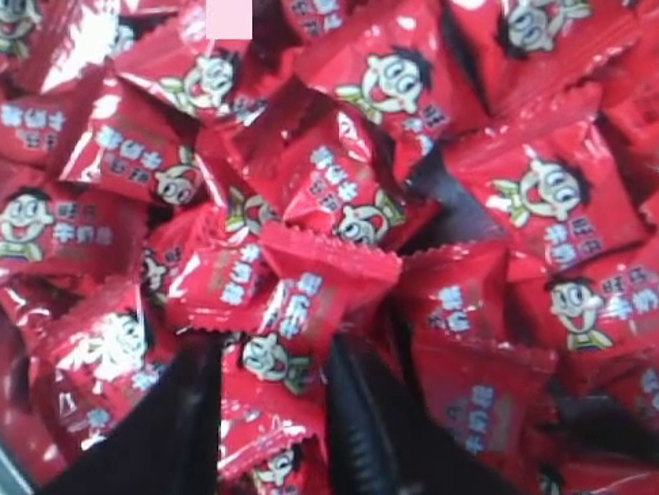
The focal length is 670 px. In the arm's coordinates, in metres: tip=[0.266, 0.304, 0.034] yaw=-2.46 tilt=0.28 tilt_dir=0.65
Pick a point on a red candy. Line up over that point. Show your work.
Red candy: at (544, 178)
Going straight down, the gripper lands at: (294, 342)
Gap right in the image ≈ 0.043 m
Gap up in the image ≈ 0.034 m
Image right, in the arm's axes = (cos(yaw), sin(yaw)) = (cos(-2.46), sin(-2.46)) = (-0.777, -0.630)
Image up, in the arm's axes = (-sin(yaw), cos(yaw)) = (0.630, -0.777)
Move = gap right * image right + gap up * image up = 0.043 * (-0.777, -0.630) + 0.034 * (0.630, -0.777) = (-0.012, -0.054) m
Goal = tip + move = (0.266, 0.304) + (-0.012, -0.054) = (0.254, 0.250) m
Length of the move = sqrt((-0.012)^2 + (-0.054)^2) = 0.055 m
Lined up to begin with (within 0.02 m)? 0.055 >= 0.02, so no
